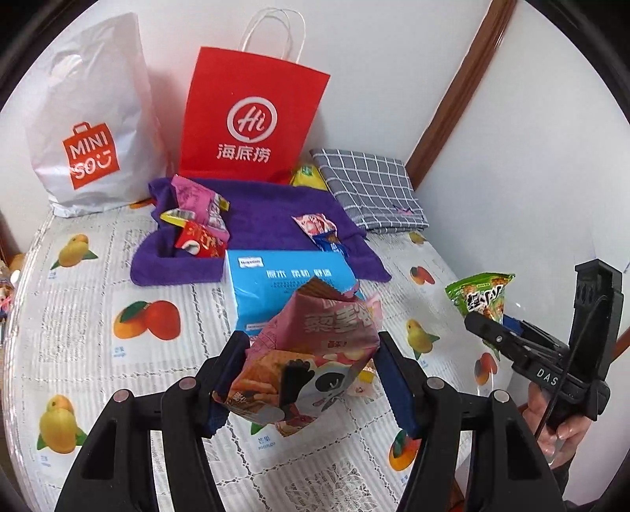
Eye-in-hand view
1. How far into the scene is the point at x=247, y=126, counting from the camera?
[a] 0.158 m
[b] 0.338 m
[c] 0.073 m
b
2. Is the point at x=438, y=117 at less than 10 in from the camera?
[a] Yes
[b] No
b
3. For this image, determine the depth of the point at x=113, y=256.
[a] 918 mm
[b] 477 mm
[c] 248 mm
c
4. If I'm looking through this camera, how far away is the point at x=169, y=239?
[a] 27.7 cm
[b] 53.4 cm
a
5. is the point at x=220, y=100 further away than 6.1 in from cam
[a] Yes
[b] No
a
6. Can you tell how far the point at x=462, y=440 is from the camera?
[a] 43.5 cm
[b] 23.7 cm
b
